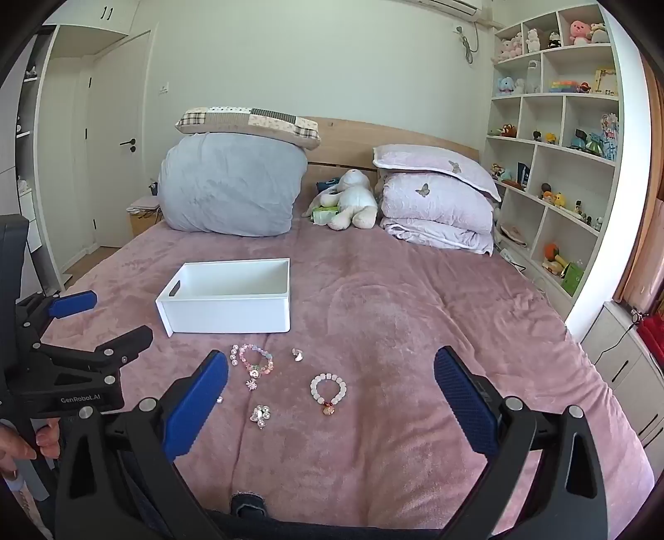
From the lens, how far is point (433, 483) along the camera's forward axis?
237 millimetres

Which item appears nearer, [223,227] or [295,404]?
[295,404]

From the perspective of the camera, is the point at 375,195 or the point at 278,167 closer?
the point at 278,167

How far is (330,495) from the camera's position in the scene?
0.248 meters

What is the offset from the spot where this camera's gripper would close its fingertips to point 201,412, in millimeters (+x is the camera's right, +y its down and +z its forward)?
(-52, 16, -49)

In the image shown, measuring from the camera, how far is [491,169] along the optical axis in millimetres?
1366

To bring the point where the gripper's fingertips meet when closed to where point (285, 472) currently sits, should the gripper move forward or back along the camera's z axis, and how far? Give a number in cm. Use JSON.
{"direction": "forward", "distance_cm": 14.7}

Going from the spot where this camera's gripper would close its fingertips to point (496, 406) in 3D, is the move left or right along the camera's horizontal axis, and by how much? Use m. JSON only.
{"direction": "right", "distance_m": 0.055}

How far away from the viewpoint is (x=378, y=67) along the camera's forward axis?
118.4 centimetres

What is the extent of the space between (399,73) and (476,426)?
1.791 metres

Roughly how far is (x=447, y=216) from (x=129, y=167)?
2.333 m

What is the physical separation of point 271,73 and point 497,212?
1643mm

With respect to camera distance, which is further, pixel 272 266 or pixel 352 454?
pixel 272 266

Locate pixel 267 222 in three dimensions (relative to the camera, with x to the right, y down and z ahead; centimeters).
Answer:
(-23.8, -20.2, 91.4)

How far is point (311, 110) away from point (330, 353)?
147.8 centimetres

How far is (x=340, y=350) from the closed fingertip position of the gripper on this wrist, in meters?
0.371

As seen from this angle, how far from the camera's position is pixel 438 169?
98.9 centimetres

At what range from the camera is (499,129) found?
1175 millimetres

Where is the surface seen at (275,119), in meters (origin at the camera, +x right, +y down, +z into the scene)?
(-0.229, -0.642, 0.886)

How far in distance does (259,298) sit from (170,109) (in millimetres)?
1830

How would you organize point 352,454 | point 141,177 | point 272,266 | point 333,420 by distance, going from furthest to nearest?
point 141,177 > point 272,266 > point 333,420 > point 352,454

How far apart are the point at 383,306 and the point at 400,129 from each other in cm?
126.6

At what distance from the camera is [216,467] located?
26.7 cm

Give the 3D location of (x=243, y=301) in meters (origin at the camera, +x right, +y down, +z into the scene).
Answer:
(-0.169, 0.048, 0.467)

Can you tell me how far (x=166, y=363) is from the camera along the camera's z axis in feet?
1.327

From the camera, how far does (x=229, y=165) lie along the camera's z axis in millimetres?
800

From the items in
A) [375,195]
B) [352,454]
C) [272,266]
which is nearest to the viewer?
[352,454]
